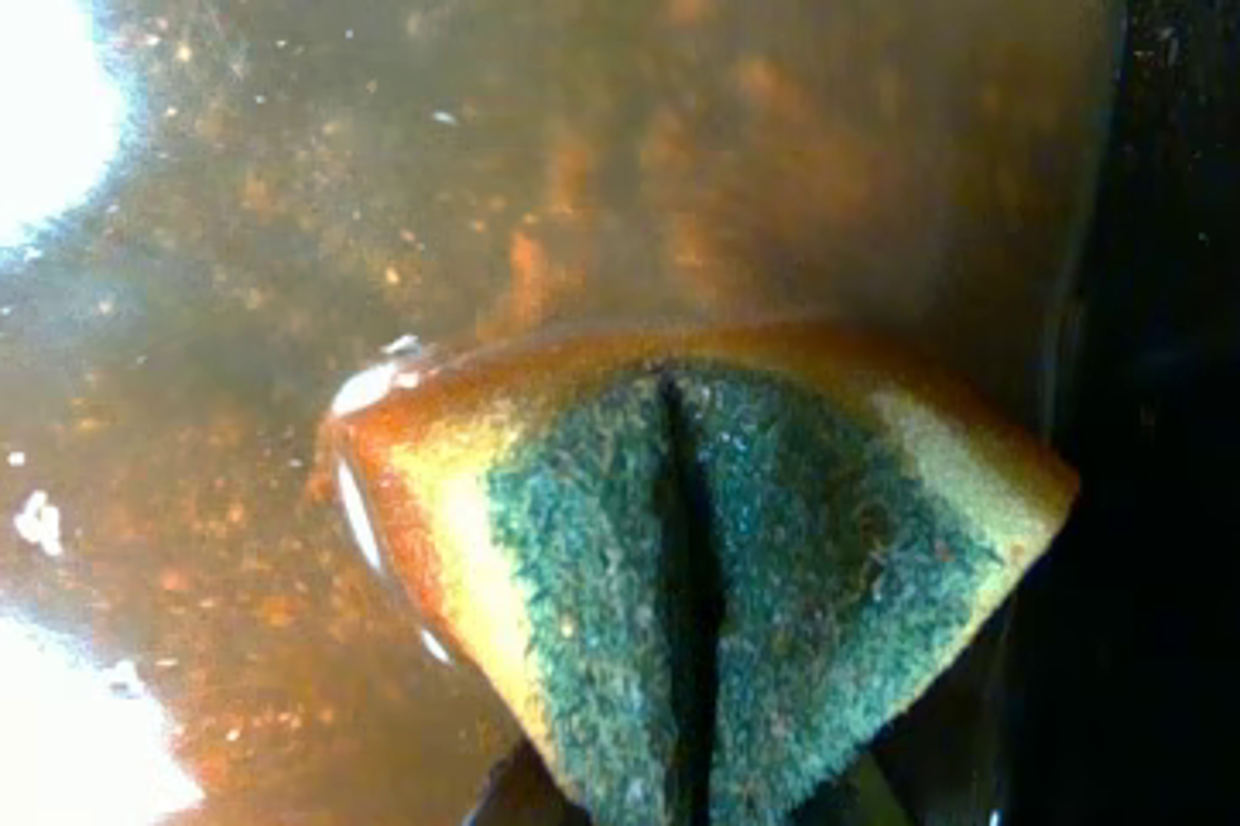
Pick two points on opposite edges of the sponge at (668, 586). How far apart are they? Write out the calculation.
Real span ≈ 4.4 cm
Opposite edges: (370, 388), (878, 725)
Span in pixels = √((878 − 370)² + (725 − 388)²) = 610 px
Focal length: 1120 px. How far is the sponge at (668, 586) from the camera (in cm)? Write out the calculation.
Depth = focal length × real span / span in pixels = 1120 × 4.4 / 610 = 8.1 cm
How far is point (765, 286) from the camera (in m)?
0.089
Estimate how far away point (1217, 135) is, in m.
0.077
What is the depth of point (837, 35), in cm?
8.6
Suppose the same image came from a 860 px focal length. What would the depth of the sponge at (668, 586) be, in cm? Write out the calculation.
Depth = focal length × real span / span in pixels = 860 × 4.4 / 610 = 6.2 cm
